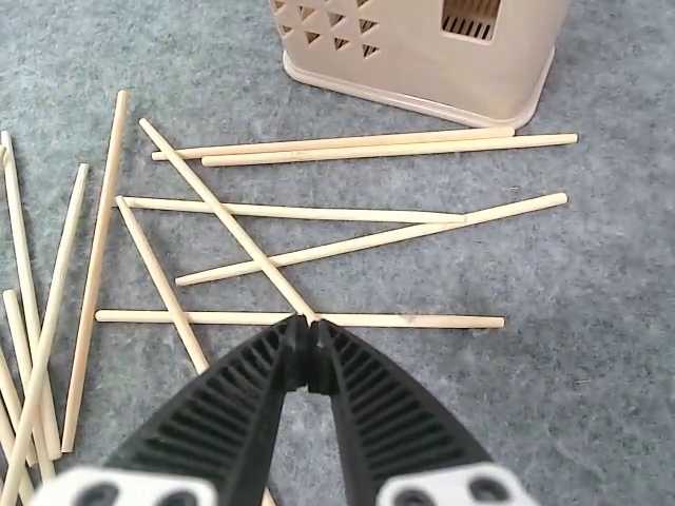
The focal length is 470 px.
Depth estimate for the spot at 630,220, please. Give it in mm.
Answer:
224mm
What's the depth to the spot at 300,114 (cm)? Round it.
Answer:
27cm
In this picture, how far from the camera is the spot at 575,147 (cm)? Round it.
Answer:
24cm
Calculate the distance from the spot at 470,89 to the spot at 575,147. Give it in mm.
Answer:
61mm
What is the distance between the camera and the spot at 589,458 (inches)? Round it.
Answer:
8in
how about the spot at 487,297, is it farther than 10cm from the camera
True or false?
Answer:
true
